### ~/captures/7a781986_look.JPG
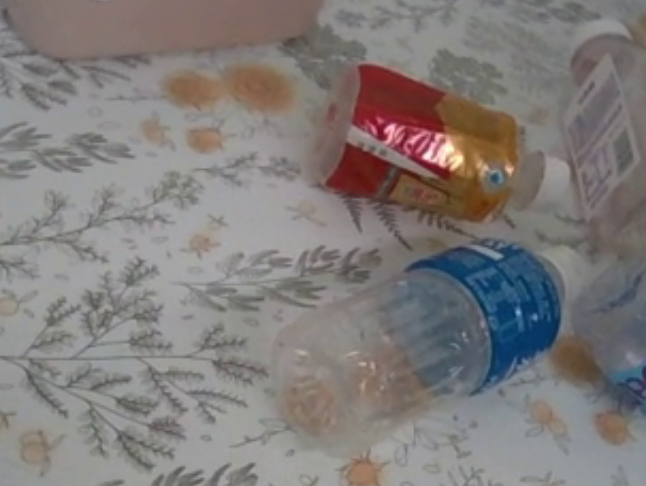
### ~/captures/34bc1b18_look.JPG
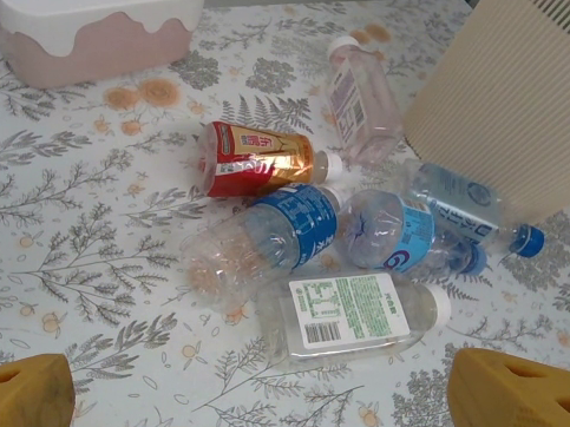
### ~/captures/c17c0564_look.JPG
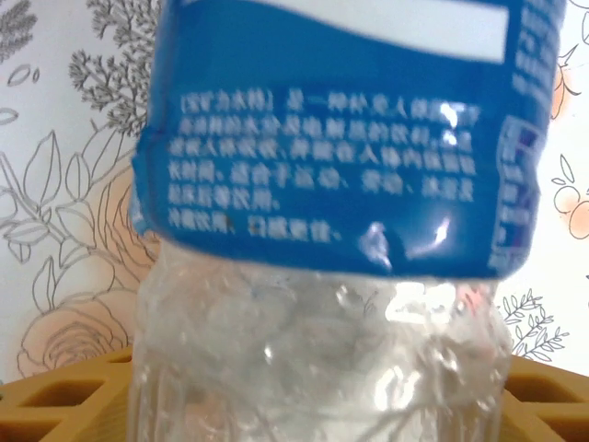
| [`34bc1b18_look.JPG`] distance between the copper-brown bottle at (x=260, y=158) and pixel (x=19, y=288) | 8.3 in |
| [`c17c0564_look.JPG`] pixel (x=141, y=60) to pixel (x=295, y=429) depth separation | 1.4 in |
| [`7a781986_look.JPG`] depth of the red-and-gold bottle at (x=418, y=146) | 16.6 in |
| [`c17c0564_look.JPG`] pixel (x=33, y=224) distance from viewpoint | 3.4 in |
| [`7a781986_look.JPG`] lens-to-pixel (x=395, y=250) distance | 17.5 in |
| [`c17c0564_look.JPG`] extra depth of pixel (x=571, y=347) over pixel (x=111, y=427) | 2.3 in |
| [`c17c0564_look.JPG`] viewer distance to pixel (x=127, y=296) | 3.7 in |
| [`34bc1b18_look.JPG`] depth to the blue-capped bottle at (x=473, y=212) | 17.9 in |
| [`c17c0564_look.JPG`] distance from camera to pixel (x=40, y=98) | 3.4 in |
